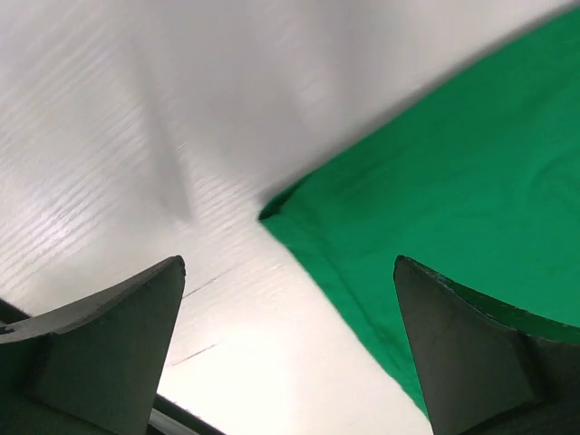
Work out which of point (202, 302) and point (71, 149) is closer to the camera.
Point (71, 149).
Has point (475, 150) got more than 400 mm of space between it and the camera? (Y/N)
N.
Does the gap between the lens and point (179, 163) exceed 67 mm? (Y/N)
Y.
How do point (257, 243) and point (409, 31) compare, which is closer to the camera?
Point (409, 31).
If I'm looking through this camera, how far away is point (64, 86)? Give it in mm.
127 mm.
